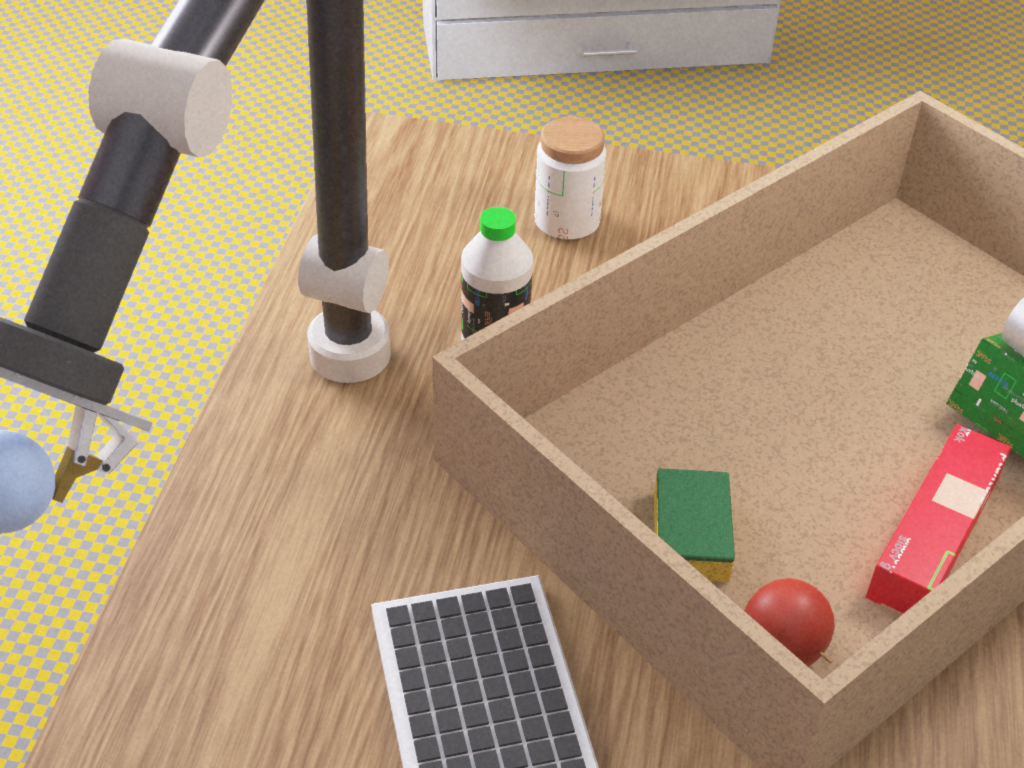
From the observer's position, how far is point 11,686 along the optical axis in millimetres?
1769

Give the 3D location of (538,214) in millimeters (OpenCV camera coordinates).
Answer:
(26, -166, 1384)

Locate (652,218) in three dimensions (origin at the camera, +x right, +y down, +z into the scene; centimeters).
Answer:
(14.1, -16.6, 141.7)

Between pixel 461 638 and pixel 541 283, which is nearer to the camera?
pixel 461 638

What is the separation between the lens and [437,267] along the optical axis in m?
1.355

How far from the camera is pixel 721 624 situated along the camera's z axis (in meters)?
0.936

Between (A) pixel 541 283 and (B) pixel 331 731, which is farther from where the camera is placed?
(A) pixel 541 283

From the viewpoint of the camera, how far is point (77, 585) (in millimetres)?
1882

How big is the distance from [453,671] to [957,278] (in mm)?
659

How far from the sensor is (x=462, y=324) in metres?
1.258

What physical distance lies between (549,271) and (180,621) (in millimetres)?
501

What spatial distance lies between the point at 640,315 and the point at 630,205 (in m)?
0.224

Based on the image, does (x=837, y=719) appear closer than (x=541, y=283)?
Yes

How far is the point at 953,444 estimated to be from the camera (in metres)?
1.145

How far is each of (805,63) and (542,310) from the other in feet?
6.186

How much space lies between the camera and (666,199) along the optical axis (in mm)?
1440

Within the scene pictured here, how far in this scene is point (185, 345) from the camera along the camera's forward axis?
221.4cm
